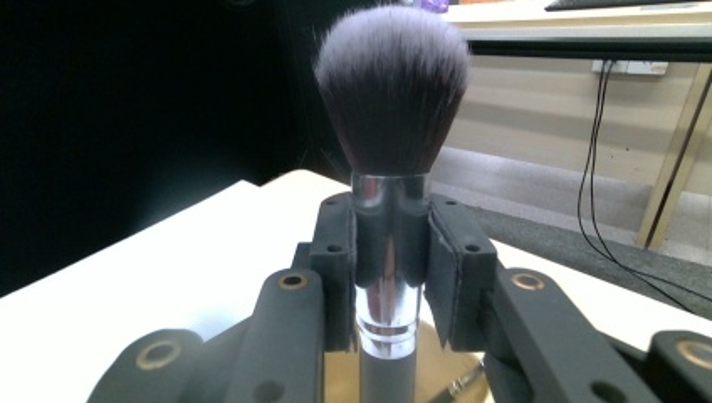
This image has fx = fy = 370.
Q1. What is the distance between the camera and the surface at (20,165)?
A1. Roughly 933 millimeters from the viewpoint.

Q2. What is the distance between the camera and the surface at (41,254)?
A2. Roughly 1013 millimeters from the viewpoint.

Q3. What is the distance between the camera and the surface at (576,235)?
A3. Roughly 1343 millimeters from the viewpoint.

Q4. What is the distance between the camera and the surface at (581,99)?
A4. Roughly 1133 millimeters from the viewpoint.

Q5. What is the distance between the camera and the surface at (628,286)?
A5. Roughly 1126 millimeters from the viewpoint.

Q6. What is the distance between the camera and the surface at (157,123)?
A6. Roughly 1134 millimeters from the viewpoint.

